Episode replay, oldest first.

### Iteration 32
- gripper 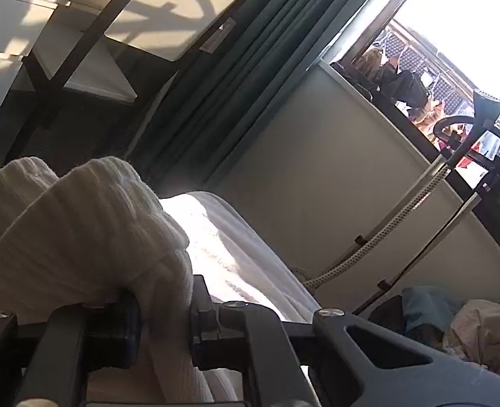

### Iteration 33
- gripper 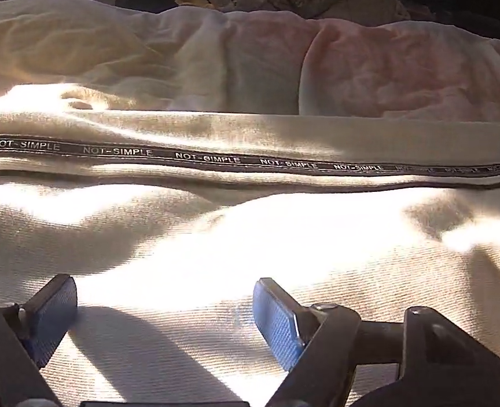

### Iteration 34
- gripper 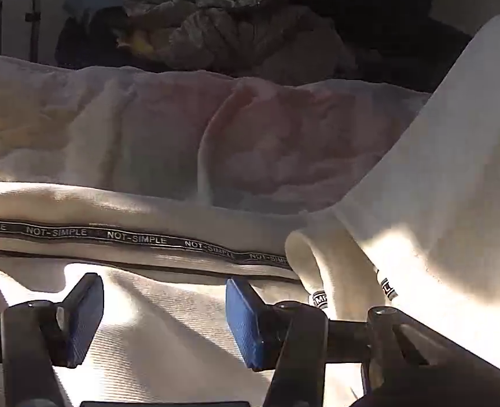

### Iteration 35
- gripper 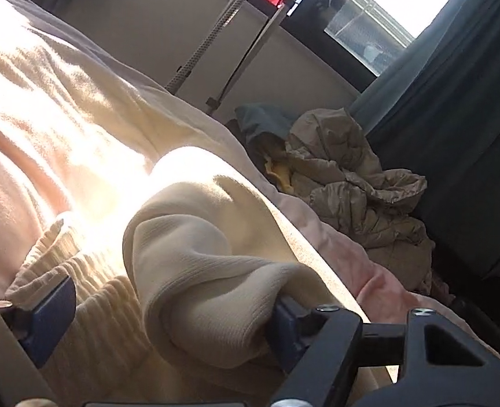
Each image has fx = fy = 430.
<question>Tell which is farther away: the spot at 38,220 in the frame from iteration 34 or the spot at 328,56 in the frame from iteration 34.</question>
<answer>The spot at 328,56 in the frame from iteration 34</answer>
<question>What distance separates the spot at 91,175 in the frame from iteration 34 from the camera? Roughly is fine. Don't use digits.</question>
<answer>Thirty-three centimetres</answer>
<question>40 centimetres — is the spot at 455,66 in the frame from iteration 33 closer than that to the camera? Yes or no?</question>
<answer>No</answer>
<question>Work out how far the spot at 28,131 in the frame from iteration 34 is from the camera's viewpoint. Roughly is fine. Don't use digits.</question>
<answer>Thirty-five centimetres</answer>
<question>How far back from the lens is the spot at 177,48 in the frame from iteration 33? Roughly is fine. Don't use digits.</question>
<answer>Forty-one centimetres</answer>
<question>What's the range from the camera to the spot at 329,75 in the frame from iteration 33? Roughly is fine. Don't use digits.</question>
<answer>Forty-five centimetres</answer>
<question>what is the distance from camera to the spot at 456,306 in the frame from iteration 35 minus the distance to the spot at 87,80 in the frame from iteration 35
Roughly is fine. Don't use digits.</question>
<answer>Eighty-four centimetres</answer>
